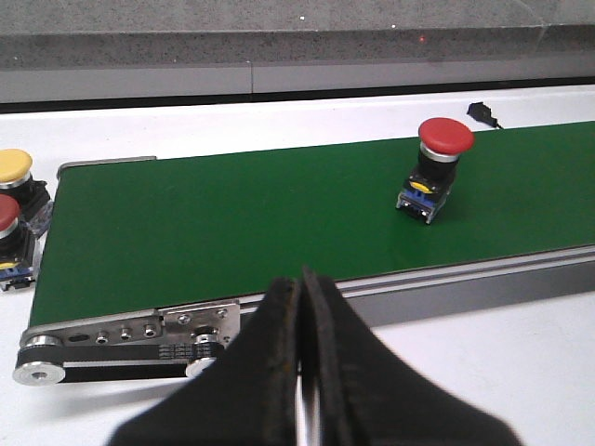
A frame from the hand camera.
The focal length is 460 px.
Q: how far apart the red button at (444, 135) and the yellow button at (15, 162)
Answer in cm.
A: The distance is about 33.7 centimeters.
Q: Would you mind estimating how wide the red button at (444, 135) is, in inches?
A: Best guess: 1.5 inches.
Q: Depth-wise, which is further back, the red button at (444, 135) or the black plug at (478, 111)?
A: the black plug
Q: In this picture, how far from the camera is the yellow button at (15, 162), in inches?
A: It's about 14.8 inches away.
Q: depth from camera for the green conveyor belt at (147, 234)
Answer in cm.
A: It's about 33.8 centimeters away.
